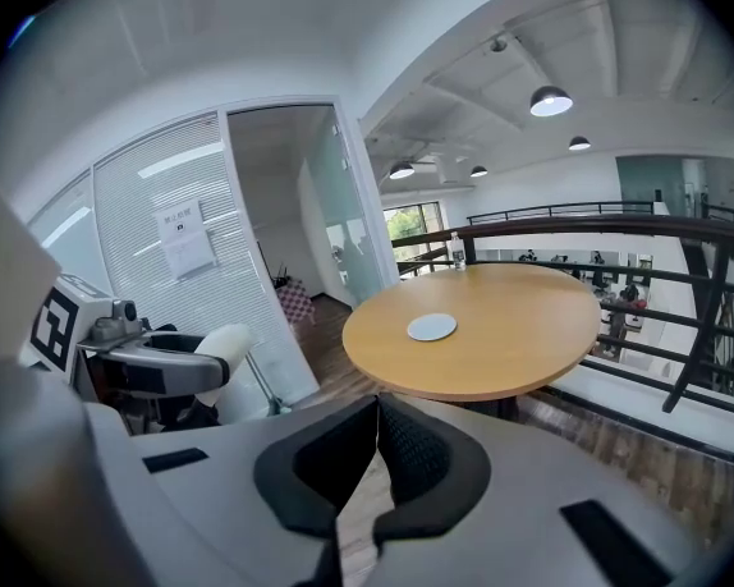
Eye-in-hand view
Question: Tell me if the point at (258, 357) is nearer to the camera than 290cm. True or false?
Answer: True

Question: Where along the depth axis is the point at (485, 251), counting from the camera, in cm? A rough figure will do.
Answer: 605cm, roughly.

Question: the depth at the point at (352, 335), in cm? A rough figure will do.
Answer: About 72cm.

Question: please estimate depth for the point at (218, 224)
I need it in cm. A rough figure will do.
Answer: 109cm, roughly.

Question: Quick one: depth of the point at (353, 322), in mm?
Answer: About 827mm from the camera.

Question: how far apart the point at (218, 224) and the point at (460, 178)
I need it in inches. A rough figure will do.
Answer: The distance is about 204in.

